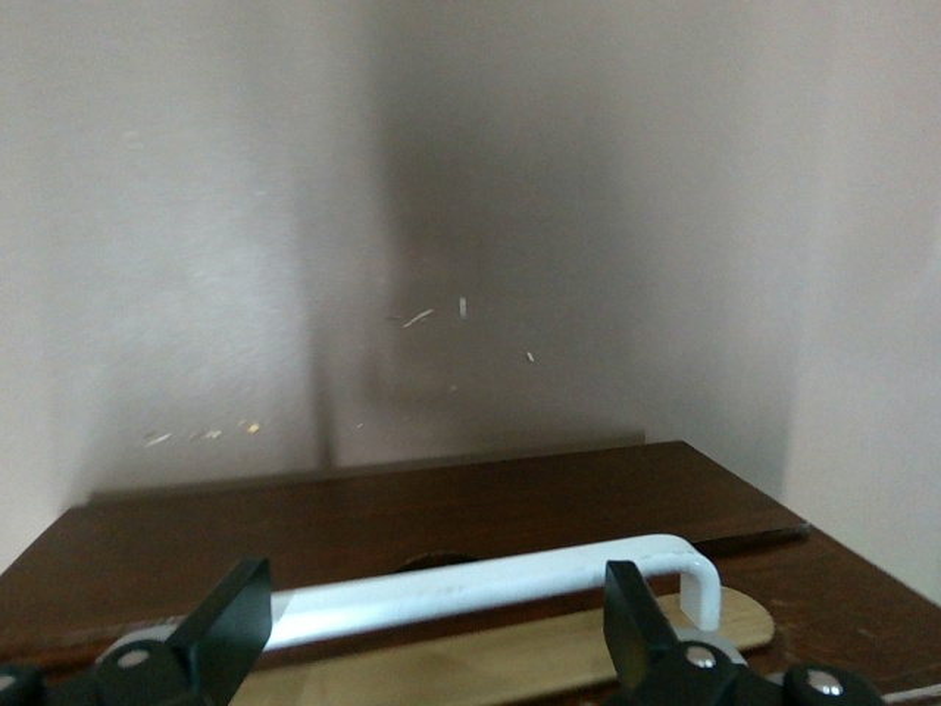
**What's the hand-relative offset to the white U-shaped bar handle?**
Left by 1.2 in, down by 0.2 in, back by 0.4 in

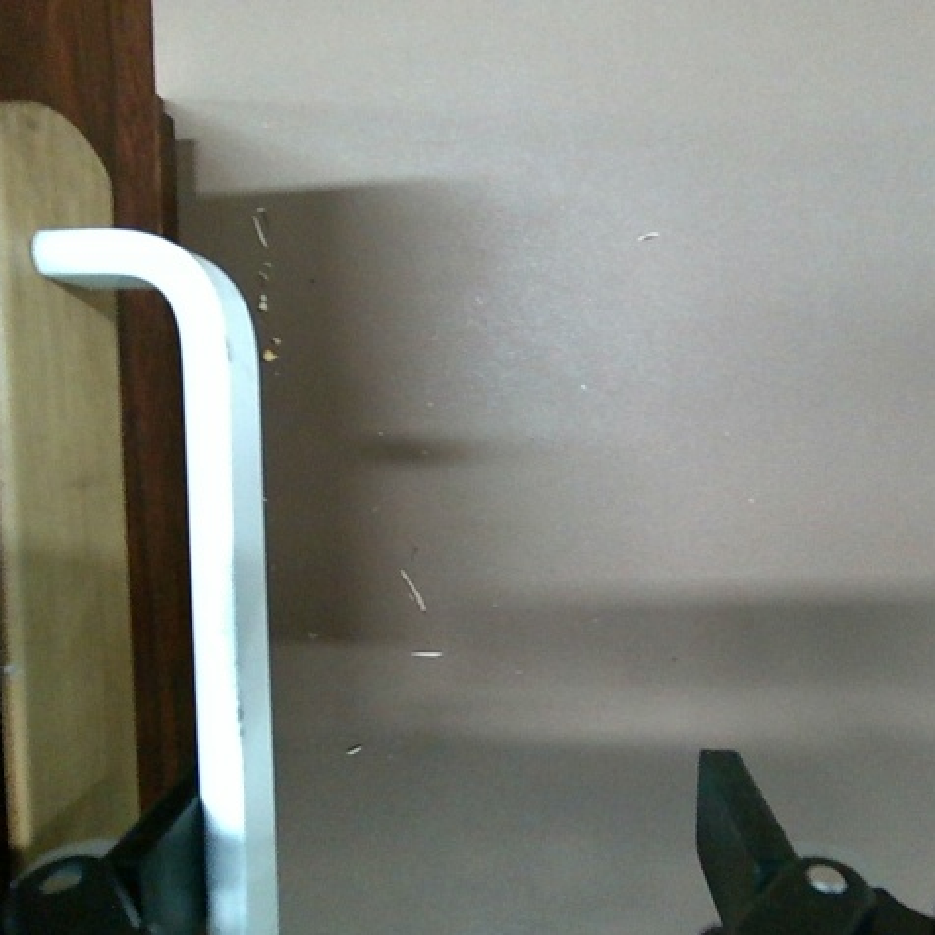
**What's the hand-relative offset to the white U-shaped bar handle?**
Left by 2.6 in, up by 4.1 in, back by 1.1 in

